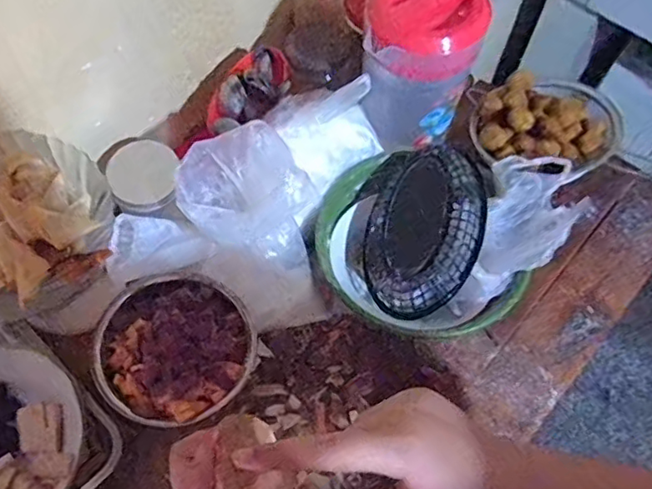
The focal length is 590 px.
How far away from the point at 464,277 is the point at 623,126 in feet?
4.335

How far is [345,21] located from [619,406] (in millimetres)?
1157

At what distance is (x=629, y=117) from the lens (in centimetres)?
170.3

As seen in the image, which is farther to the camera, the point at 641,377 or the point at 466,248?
the point at 641,377

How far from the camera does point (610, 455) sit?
137.3 cm

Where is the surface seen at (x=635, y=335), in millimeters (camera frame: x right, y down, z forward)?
(772, 238, 1509)

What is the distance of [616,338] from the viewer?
1.501 metres

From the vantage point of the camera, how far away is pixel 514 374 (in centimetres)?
68.3

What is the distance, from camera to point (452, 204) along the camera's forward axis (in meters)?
0.654

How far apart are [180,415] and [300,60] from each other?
45.9cm

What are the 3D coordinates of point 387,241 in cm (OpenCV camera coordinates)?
(6.6, 0.1, 65.7)

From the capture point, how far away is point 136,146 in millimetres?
736

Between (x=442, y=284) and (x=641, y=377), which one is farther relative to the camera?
(x=641, y=377)

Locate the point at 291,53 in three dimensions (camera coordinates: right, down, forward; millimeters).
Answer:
(-47, -235, 775)

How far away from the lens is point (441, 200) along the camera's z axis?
2.147 feet

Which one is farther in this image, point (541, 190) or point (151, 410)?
point (541, 190)

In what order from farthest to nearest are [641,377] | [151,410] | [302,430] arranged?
[641,377]
[302,430]
[151,410]

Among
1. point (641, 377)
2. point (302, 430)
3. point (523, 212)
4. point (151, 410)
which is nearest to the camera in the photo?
point (151, 410)

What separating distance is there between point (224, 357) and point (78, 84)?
1.108ft

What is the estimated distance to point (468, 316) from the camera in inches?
25.71

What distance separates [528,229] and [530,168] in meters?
0.080

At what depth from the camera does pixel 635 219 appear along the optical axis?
79.5 cm

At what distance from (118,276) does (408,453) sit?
44.7cm
